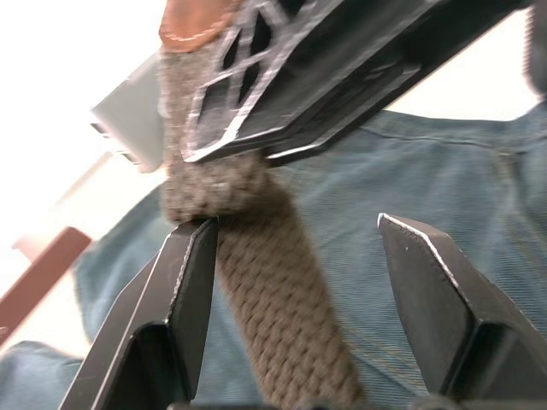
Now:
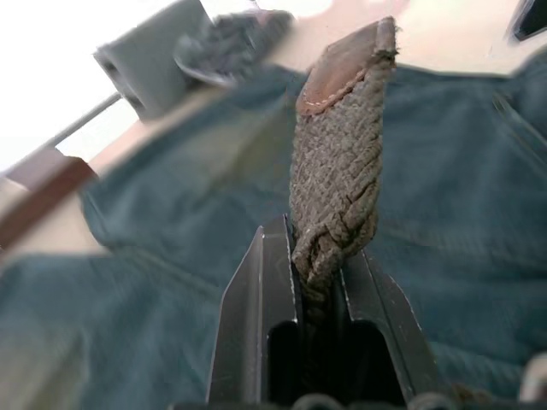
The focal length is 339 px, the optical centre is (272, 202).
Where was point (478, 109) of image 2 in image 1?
[471, 174]
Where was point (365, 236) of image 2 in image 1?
on the gripper
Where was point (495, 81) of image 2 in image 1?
[492, 132]
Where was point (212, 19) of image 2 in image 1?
hidden
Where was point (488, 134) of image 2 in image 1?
[483, 213]
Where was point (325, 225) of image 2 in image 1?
moved
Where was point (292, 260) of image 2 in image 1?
on the gripper
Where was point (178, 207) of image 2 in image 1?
hidden
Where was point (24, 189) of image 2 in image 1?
[25, 263]
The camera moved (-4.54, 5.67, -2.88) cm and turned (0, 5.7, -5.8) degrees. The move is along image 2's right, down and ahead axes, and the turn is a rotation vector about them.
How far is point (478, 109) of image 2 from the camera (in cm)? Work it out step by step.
Match in image 1: (471, 174)
Lens distortion: small
Corrected for the turn = (471, 174) rotated by (0, -5.7, 5.8) degrees = (430, 193)
Shift in y = 193 - 109 = 84 px
Pixels from centre = 193 - 202 = -9 px
Depth = (focal length × move down - pixels from centre × move ahead) / shift = (339 × 5.67 - (-9) × (-2.88)) / 84 = (1922.13 - 25.92) / 84 = 1896.21 / 84 = 22.6 cm
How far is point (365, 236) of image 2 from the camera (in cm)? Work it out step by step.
Match in image 1: it moves with the camera, so can't triangulate
Depth ≈ 6.3 cm
